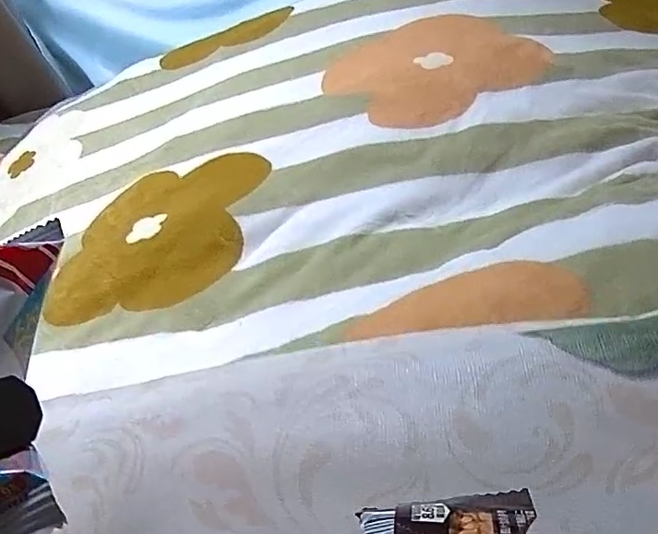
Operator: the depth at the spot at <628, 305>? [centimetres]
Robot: About 30.2 centimetres.
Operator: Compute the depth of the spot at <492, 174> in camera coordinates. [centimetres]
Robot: About 51.1 centimetres.
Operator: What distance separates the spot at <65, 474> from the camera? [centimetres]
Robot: About 19.7 centimetres.
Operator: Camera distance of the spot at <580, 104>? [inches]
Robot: About 21.2 inches.
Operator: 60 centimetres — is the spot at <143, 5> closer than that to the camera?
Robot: Nope.
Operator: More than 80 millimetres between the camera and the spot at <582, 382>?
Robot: Yep.
